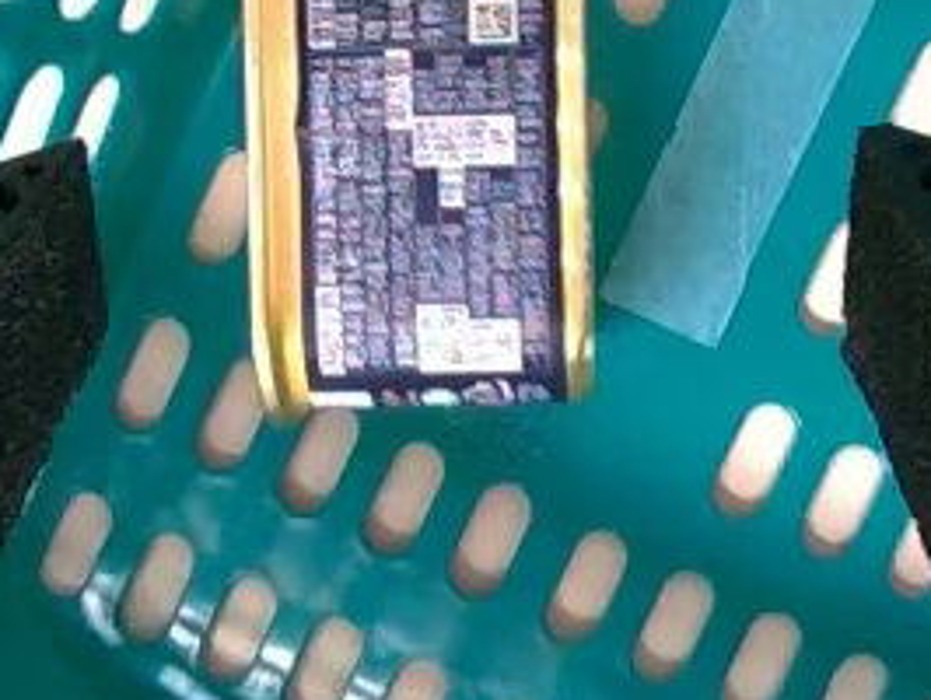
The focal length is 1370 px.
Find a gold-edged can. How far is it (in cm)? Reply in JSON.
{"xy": [439, 92], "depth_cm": 20.4}
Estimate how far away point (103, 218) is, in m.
0.248
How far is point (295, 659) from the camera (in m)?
0.265
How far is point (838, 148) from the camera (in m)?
0.255
